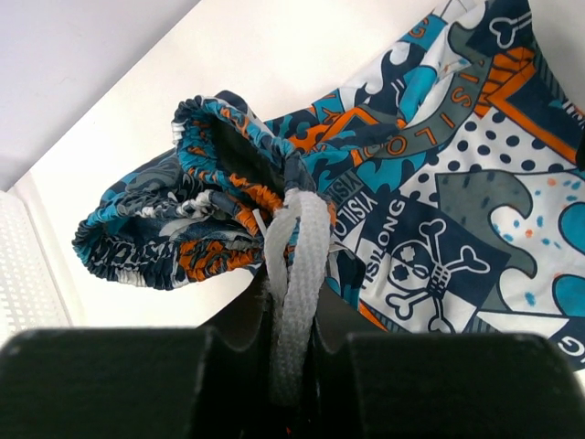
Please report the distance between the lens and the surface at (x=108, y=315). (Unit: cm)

45.0

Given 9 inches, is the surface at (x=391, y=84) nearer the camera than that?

no

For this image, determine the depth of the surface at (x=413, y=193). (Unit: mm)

327

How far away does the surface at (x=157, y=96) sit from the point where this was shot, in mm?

468

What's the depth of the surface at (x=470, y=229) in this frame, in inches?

11.8

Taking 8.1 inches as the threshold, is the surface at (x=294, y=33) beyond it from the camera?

yes

